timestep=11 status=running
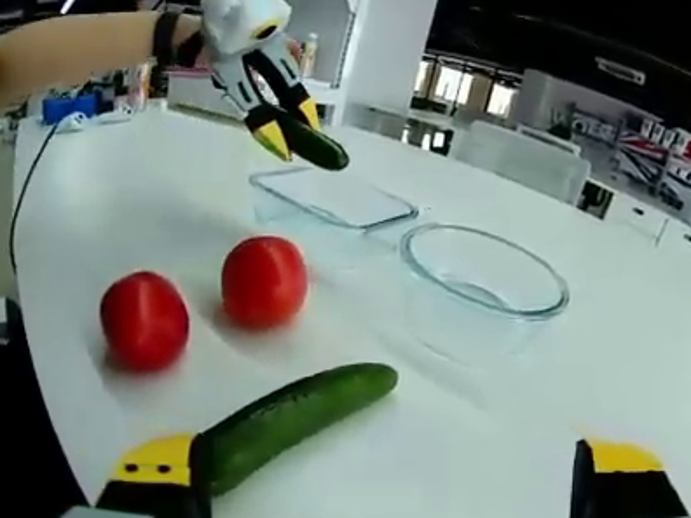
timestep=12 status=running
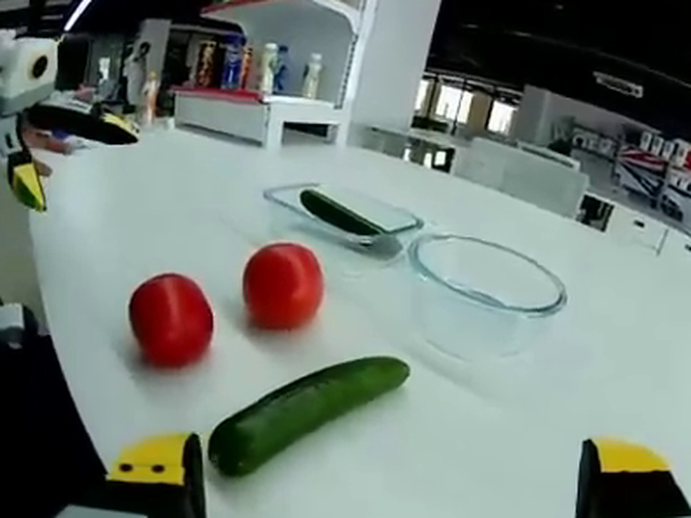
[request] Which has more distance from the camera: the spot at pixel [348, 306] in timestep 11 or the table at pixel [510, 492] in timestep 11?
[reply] The spot at pixel [348, 306] in timestep 11.
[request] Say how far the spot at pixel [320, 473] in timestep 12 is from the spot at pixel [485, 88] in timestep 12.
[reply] 286.4 inches.
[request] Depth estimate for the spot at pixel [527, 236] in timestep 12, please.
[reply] 28.1 inches.
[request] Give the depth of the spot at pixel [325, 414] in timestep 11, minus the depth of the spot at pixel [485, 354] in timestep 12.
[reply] -4.7 inches.
